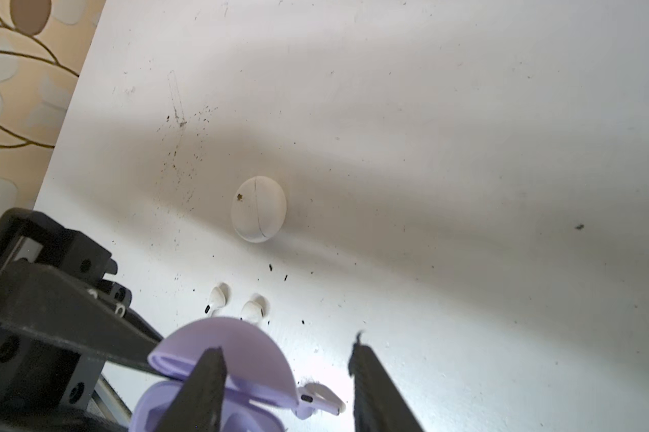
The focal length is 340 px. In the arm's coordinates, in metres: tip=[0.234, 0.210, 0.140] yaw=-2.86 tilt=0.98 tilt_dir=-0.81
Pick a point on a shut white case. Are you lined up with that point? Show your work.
Shut white case: pixel (258, 209)
Where the gripper would land, going straight down: (414, 334)
Gap right in the picture ≈ -0.100 m
Gap up in the picture ≈ 0.080 m
Picture right, in the arm's axes = (cos(yaw), sin(yaw)) = (cos(-2.86), sin(-2.86)) = (-0.961, -0.278)
Picture up, in the arm's axes = (-sin(yaw), cos(yaw)) = (0.278, -0.961)
Move = gap right × picture right + gap up × picture up = -0.100 × (-0.961, -0.278) + 0.080 × (0.278, -0.961) = (0.118, -0.049) m
Target = tip + move = (0.234, 0.210) + (0.118, -0.049) = (0.352, 0.161) m
Length of the move = √(0.118² + (-0.049)²) = 0.128 m
Lined up (within 0.02 m)? 0.128 ≥ 0.02, so no
